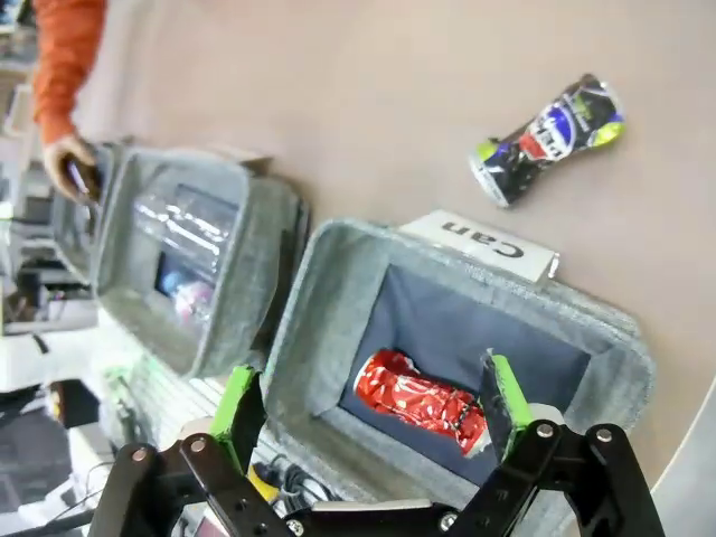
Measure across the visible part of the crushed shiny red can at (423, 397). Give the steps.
Actual size ≈ 4.6 cm
Edge pixels: (409, 424), (435, 378)
Apparent size = √((435 - 409)² + (424 - 378)²) = 53 px
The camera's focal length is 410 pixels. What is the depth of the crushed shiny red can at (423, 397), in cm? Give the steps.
Depth = focal length × actual size / apparent size = 410 × 4.6 / 53 = 35.6 cm
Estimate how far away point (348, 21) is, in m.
0.410
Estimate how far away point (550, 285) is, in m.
0.295
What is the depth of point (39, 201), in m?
1.565
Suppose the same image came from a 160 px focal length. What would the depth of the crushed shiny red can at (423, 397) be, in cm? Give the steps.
Depth = focal length × actual size / apparent size = 160 × 4.6 / 53 = 13.9 cm
